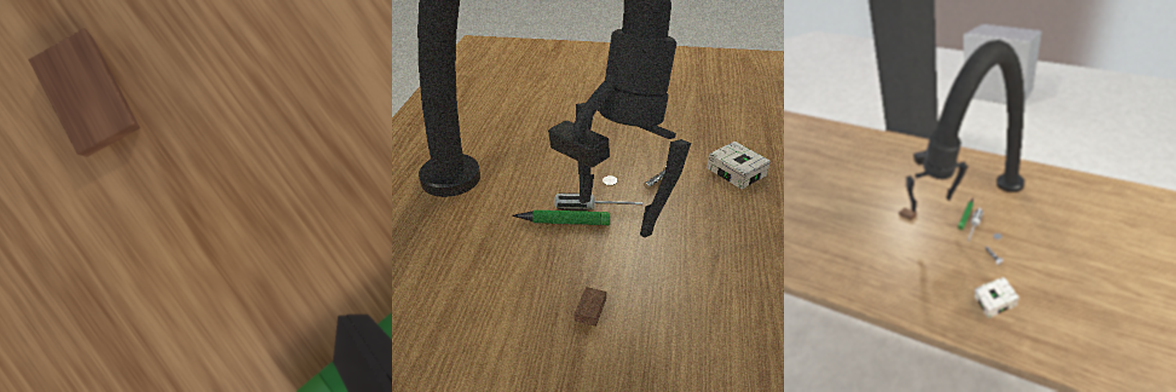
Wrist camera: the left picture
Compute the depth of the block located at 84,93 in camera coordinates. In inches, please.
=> 6.3 in
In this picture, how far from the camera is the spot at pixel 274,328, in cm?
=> 17.4 cm
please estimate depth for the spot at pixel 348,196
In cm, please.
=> 17.2 cm
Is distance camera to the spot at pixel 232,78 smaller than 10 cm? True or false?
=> false
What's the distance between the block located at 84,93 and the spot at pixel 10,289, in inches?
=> 3.5 in
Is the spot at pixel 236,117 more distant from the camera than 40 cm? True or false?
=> false
